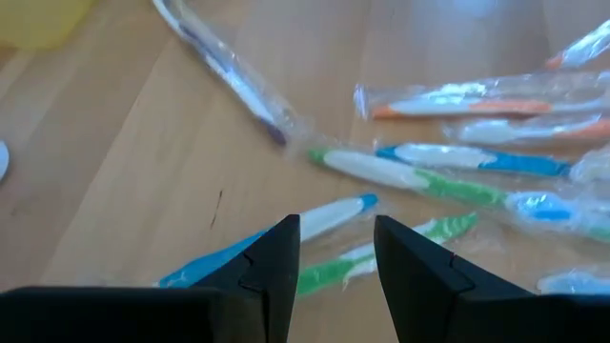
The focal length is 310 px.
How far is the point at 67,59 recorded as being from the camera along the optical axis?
0.686 ft

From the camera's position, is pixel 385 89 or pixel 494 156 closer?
pixel 494 156

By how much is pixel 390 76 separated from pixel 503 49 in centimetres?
9.6

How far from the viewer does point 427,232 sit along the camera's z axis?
0.535ft

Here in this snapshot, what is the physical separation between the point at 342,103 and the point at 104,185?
0.496ft

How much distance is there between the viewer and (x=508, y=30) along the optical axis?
24.1cm

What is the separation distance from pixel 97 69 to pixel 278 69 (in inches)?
4.82

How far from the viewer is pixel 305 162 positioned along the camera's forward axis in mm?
184

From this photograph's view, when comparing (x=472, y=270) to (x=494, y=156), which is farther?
(x=494, y=156)

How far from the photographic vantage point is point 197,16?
0.759 feet

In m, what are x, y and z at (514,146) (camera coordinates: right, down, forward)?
(0.128, -0.018, 0.189)

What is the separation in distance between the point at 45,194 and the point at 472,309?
0.209 m

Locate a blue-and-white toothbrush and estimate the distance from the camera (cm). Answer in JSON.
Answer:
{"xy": [324, 218], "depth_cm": 16.3}

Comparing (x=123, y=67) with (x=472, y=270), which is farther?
(x=123, y=67)

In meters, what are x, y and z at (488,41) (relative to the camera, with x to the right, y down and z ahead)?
(0.139, -0.102, 0.235)

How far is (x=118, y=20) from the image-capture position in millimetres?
226

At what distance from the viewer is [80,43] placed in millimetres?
215

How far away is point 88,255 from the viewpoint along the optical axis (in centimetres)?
15.7
